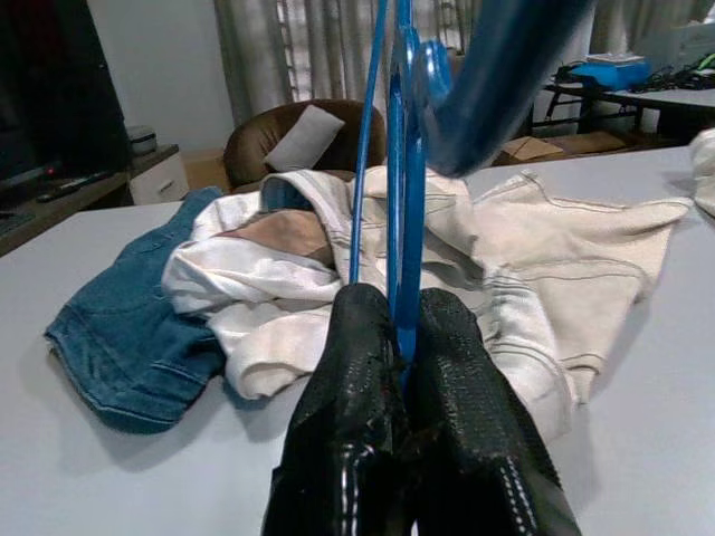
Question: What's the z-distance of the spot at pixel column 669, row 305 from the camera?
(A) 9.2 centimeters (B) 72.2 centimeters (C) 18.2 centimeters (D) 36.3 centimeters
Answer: D

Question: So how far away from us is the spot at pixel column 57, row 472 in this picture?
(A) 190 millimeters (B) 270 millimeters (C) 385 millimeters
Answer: B

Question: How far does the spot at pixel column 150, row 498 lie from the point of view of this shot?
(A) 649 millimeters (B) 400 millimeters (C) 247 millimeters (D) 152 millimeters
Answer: C

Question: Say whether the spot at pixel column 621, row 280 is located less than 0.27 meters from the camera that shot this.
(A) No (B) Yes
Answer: A

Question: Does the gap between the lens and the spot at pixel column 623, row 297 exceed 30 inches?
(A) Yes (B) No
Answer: B

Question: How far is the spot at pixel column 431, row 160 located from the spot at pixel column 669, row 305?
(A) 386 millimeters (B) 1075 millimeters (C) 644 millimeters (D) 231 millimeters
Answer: A

